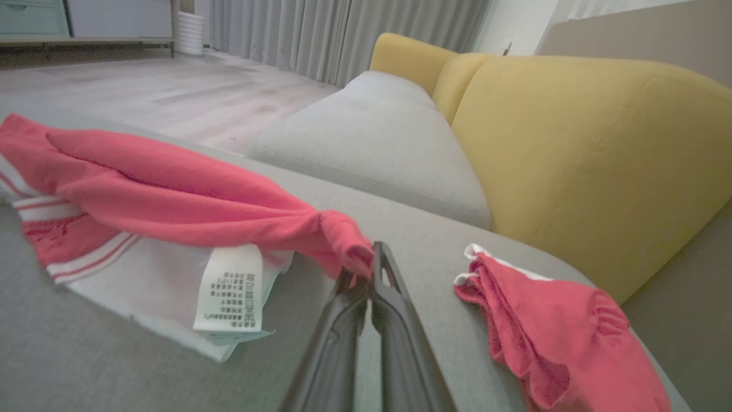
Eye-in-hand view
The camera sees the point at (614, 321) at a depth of 247 millimeters.
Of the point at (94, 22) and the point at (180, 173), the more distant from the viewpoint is the point at (94, 22).
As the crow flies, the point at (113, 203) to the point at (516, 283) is 318 millimeters.
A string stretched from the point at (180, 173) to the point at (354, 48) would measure 3638 millimeters.
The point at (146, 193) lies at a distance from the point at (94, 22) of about 2591 millimeters.
